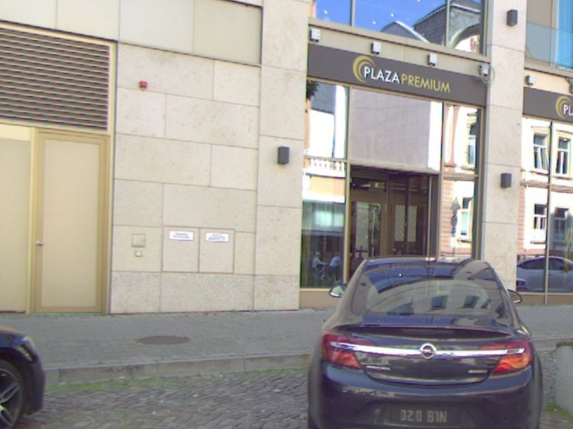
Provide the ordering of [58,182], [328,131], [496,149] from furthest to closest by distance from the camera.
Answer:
[328,131], [496,149], [58,182]

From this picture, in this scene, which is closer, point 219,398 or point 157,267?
point 219,398

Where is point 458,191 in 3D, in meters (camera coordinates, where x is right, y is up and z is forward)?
(10.12, 1.34, 42.57)

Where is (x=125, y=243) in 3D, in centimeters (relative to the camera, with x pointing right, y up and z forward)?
(-252, -48, 1262)

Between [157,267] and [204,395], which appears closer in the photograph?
[204,395]

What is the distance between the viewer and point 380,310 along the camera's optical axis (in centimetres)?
506

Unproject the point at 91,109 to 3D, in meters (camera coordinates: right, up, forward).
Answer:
(-2.99, 1.57, 12.65)

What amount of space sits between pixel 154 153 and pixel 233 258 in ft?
6.90

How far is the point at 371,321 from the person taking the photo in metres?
5.03

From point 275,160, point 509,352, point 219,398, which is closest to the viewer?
point 509,352

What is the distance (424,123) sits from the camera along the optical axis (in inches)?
1670

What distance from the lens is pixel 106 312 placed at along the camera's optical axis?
12186 millimetres

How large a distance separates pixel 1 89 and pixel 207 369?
5958 millimetres

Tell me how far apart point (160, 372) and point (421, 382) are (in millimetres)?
4438

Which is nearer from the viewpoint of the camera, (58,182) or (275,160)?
(58,182)

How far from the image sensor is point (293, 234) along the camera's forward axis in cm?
1347

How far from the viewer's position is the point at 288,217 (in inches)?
531

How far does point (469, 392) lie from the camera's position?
479 centimetres

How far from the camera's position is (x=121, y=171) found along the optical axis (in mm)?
12604

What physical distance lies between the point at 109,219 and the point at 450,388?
28.8ft

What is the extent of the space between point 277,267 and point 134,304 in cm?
246

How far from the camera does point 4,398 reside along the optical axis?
618 centimetres

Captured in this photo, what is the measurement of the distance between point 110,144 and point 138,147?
41cm
